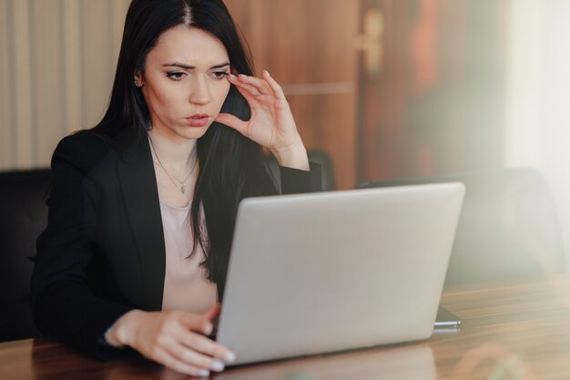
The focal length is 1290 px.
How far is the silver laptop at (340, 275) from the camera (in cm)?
172.4
